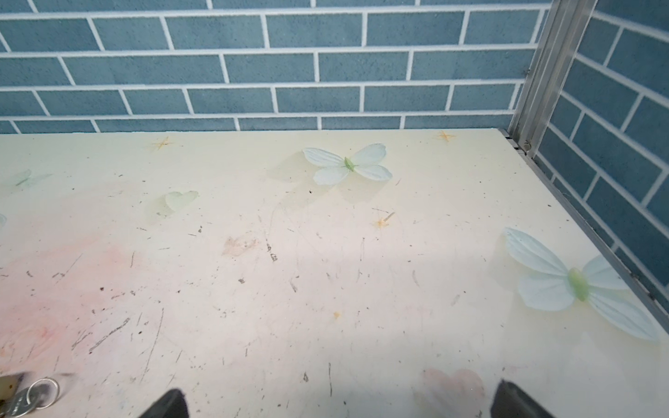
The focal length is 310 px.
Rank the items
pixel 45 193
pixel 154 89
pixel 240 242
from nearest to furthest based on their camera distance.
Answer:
pixel 240 242, pixel 45 193, pixel 154 89

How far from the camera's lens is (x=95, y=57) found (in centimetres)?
42.6

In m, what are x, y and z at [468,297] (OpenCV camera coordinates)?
(0.100, 0.062, 0.231)

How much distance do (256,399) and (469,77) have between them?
0.43m

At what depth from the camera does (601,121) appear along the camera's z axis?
0.34 metres

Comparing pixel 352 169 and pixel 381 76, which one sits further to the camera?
pixel 381 76

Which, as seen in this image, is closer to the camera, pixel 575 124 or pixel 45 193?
pixel 45 193

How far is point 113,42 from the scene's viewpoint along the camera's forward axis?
0.42 m

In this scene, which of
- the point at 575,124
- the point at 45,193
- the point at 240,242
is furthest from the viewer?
the point at 575,124

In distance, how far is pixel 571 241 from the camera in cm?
27.3

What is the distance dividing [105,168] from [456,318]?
1.351ft

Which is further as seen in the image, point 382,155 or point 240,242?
point 382,155

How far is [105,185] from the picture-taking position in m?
0.35

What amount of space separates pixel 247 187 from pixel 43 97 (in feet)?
1.22

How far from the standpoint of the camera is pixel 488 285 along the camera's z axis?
239 mm

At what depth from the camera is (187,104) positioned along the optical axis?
46.2 cm

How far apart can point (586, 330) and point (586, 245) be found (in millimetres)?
89

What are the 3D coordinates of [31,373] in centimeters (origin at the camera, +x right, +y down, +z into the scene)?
(-19.1, 9.7, 19.3)

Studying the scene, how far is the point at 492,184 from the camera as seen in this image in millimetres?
338

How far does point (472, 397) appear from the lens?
0.18 metres

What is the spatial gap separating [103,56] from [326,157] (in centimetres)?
32.9

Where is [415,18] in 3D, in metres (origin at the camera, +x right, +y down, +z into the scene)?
(0.100, -0.218, 0.392)

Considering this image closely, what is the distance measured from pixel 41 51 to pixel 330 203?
441 millimetres
